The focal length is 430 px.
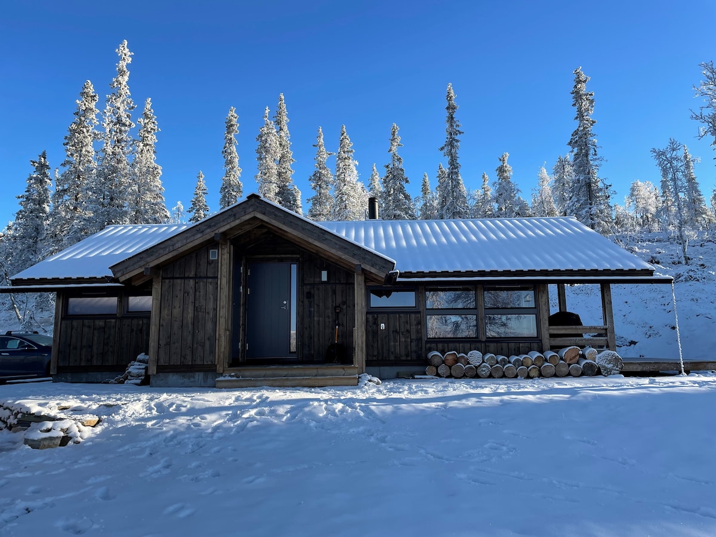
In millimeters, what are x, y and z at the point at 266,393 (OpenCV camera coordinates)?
(-1626, 2219, 7715)

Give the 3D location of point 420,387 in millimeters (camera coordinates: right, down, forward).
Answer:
(1235, 2358, 8609)

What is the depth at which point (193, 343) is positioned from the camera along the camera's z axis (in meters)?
9.17

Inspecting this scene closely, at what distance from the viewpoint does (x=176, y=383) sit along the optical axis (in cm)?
906

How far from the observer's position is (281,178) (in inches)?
1339

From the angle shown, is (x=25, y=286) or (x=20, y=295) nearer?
(x=25, y=286)

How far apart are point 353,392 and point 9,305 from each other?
37.1 m

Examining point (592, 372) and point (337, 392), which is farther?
point (592, 372)

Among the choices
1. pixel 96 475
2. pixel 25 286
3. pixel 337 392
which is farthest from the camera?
pixel 25 286

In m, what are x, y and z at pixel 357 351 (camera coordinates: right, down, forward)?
(-0.01, 1.78, 9.38)

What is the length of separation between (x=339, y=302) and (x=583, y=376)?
609 centimetres

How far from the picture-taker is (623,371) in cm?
1084

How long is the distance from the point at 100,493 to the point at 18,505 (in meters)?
0.64

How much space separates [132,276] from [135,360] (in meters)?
2.52

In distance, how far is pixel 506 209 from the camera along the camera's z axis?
118 feet

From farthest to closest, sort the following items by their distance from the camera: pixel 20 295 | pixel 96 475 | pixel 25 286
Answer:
pixel 20 295 → pixel 25 286 → pixel 96 475

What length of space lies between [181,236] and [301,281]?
310 cm

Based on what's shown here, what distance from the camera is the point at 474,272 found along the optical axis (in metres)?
10.4

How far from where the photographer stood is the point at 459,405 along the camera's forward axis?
6582mm

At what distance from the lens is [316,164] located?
35.1m

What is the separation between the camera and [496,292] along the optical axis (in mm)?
11211

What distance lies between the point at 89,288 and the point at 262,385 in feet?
18.0

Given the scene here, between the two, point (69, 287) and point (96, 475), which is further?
point (69, 287)
